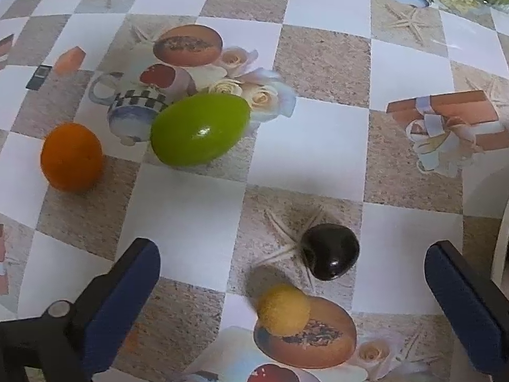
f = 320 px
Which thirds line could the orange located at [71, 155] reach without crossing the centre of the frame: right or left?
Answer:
left
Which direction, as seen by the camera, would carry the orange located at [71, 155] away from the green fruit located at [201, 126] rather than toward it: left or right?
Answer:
left
